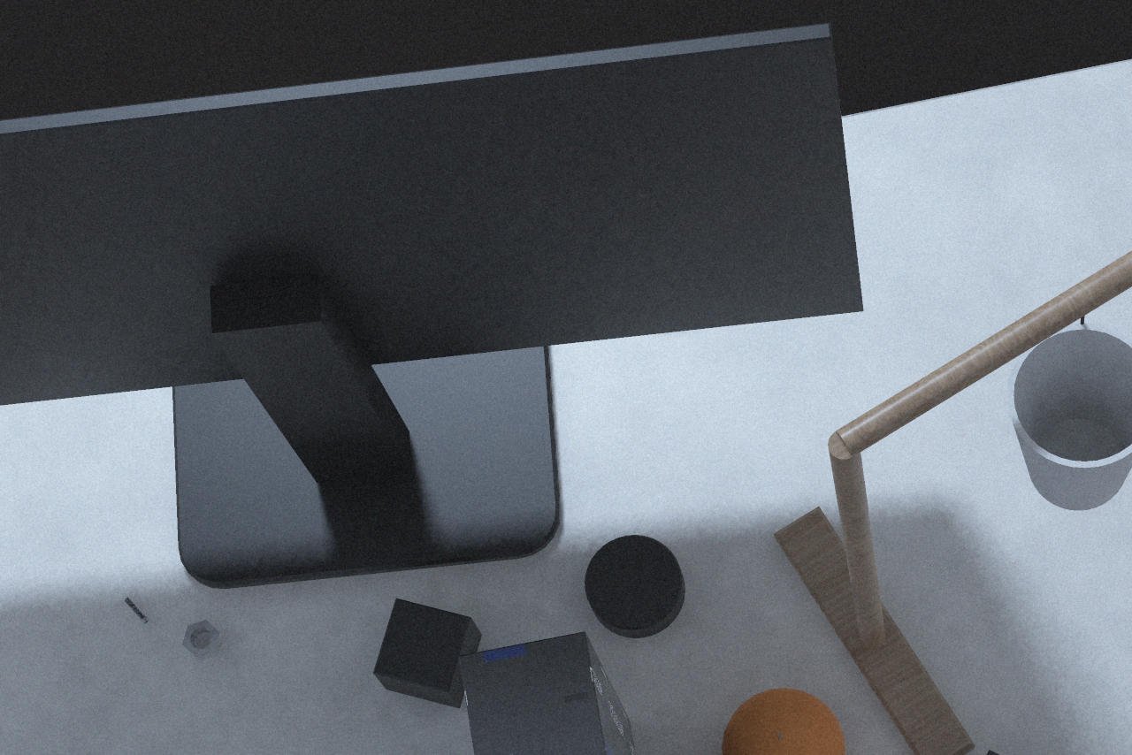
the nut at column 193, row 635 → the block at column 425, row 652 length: 0.15 meters
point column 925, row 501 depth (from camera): 1.86 meters
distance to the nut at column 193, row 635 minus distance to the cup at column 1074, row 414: 0.27 meters
